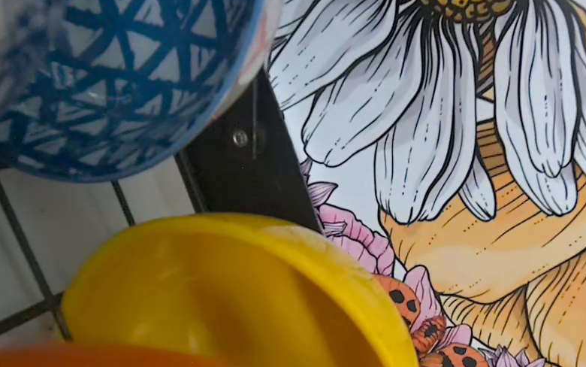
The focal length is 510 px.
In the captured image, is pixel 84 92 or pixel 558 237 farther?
pixel 558 237

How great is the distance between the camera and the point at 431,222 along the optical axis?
0.337 meters

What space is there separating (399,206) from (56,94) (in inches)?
8.78

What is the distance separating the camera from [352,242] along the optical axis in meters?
0.371

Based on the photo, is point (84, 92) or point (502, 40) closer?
point (84, 92)

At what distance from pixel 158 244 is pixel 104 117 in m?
0.045

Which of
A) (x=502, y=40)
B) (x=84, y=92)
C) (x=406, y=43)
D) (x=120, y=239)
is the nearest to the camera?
(x=120, y=239)

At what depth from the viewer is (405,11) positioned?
0.996 feet

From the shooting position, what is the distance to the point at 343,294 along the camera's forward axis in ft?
0.390

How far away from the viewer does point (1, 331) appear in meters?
0.150

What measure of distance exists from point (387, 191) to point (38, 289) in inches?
9.00

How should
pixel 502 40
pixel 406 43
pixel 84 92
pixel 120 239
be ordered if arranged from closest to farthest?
pixel 120 239 < pixel 84 92 < pixel 502 40 < pixel 406 43

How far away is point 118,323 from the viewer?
0.531 feet

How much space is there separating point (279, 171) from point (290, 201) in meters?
0.011

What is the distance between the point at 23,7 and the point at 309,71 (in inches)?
10.64

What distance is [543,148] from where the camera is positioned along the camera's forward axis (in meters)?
0.289

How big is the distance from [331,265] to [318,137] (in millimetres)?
232

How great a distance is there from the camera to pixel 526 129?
29.1cm

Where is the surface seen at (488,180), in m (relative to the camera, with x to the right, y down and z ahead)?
(0.126, -0.002, 0.310)

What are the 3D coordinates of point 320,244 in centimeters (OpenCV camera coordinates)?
(0.8, 1.6, 13.8)

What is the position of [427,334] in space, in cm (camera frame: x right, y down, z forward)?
(10.3, 10.9, 36.8)

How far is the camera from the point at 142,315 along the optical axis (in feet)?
0.539

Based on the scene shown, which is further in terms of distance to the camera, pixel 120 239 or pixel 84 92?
pixel 84 92
